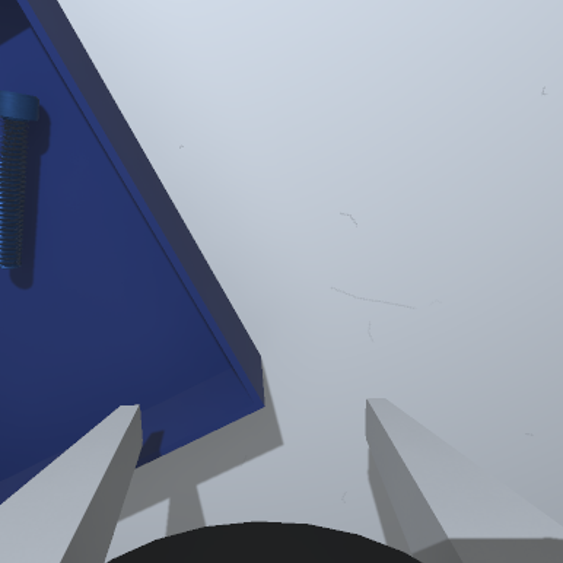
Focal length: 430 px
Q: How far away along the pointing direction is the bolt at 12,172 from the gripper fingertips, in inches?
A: Estimated 1.1 in.
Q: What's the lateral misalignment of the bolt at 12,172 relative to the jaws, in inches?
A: My estimate is 3.5 in left.
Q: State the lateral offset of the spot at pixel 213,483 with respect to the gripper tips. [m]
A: Maybe 0.017 m left.
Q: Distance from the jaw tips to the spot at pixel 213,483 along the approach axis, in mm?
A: Estimated 48 mm.
